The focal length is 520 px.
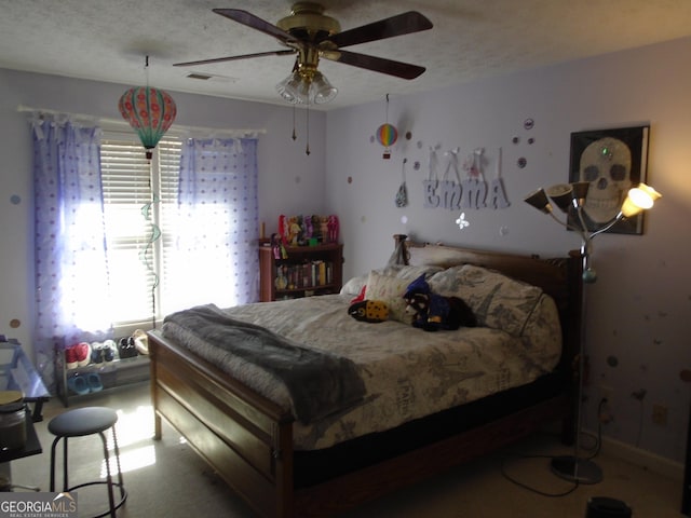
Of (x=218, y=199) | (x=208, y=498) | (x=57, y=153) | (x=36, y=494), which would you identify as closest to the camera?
(x=36, y=494)

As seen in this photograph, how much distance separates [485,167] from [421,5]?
1.70 m

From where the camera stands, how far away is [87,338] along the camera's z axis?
13.3 ft

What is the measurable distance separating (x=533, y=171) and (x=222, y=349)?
7.58ft

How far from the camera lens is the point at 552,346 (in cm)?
309

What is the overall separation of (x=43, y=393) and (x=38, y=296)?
6.59ft

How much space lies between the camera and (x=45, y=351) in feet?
12.8

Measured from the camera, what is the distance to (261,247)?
193 inches

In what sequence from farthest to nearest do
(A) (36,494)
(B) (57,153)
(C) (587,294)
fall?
(B) (57,153), (C) (587,294), (A) (36,494)

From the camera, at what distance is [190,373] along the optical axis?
2.84 m

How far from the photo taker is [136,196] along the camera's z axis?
4.30m

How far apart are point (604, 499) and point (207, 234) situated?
11.6 feet

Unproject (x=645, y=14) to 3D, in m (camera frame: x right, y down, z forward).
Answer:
(1.37, -1.12, 2.40)

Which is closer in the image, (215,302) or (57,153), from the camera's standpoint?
(57,153)

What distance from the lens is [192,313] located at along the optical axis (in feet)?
10.8

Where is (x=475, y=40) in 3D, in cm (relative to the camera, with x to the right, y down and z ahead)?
(70, -117, 281)

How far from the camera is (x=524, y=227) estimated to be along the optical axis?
3.58 metres

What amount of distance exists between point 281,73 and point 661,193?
2.51 m

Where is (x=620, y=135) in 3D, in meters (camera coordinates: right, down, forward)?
(1.59, -0.71, 3.02)

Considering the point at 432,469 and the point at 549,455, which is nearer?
the point at 432,469

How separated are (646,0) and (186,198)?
353 cm

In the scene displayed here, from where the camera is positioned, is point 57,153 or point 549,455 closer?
point 549,455

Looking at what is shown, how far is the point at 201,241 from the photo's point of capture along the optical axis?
15.1 feet
